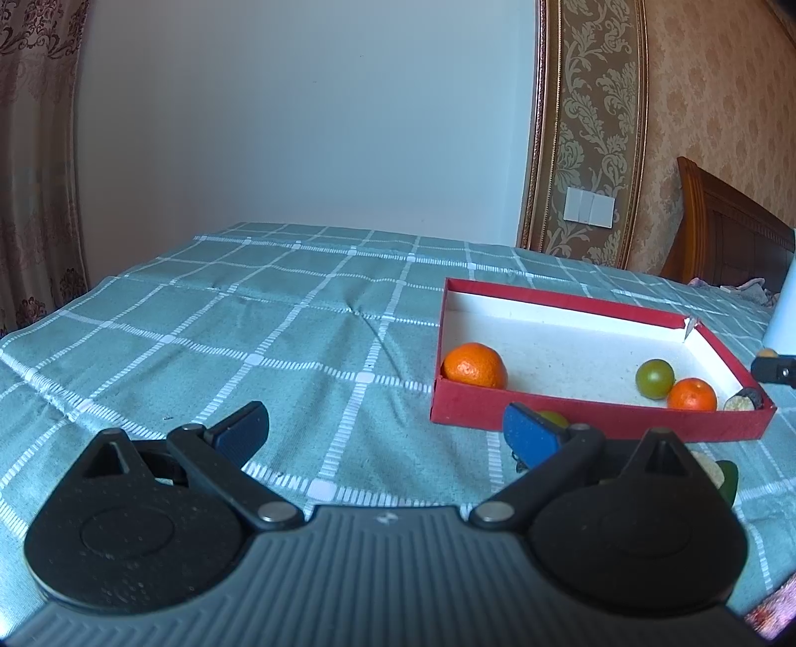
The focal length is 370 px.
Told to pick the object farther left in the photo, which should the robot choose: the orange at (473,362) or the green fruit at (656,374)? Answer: the orange
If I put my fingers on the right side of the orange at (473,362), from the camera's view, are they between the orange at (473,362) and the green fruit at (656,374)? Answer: yes
